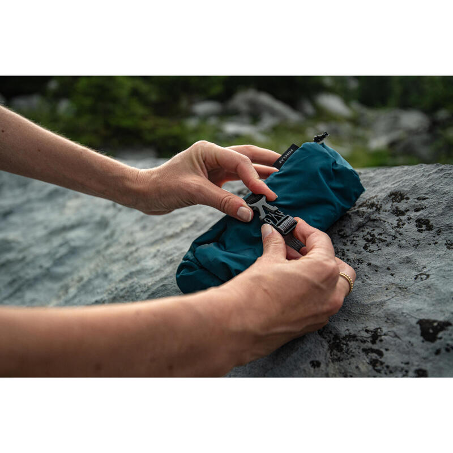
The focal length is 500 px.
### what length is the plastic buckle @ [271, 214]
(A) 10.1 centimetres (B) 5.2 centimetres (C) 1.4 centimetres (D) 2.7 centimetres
B

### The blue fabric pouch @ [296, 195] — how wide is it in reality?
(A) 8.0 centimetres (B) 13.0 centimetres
A

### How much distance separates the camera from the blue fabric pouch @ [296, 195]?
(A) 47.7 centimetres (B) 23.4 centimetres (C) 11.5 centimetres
A

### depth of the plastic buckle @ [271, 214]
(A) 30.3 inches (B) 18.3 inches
B

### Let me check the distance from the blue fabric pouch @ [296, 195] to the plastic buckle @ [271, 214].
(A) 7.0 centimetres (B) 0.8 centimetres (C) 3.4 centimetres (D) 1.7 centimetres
C

